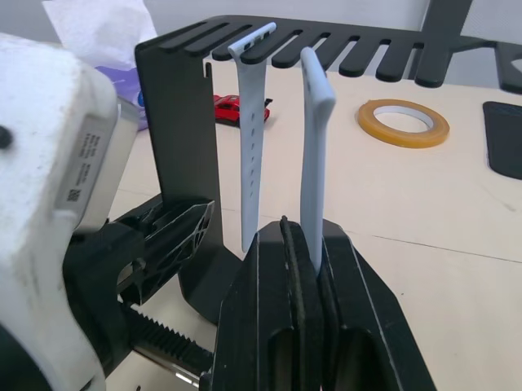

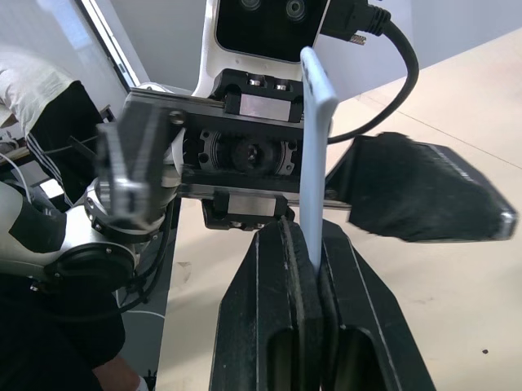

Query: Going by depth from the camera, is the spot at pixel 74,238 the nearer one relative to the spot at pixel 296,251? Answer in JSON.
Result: {"answer": false}
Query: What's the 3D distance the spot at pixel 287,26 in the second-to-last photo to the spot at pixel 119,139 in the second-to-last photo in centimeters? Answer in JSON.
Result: {"answer_cm": 6.3}
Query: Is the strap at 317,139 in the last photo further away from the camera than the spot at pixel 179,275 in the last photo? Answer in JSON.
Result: {"answer": false}
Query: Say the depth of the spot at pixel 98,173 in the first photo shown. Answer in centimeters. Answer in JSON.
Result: {"answer_cm": 8.3}
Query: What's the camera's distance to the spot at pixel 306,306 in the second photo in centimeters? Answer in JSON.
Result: {"answer_cm": 6.0}
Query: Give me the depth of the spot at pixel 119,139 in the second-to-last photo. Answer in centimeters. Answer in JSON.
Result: {"answer_cm": 8.6}
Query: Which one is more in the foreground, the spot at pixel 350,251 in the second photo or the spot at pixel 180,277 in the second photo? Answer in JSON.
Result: {"answer": "spot at pixel 350,251 in the second photo"}
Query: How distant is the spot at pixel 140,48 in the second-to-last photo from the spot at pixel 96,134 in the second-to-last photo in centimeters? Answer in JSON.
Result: {"answer_cm": 4.1}
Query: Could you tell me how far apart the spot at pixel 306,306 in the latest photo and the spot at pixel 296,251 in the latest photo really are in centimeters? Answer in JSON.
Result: {"answer_cm": 1.3}
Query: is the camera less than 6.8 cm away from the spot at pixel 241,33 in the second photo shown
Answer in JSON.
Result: {"answer": false}
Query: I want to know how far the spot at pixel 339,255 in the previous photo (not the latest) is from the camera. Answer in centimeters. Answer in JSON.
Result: {"answer_cm": 6.9}
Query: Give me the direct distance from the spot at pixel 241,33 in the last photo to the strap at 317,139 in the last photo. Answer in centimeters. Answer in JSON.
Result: {"answer_cm": 7.8}
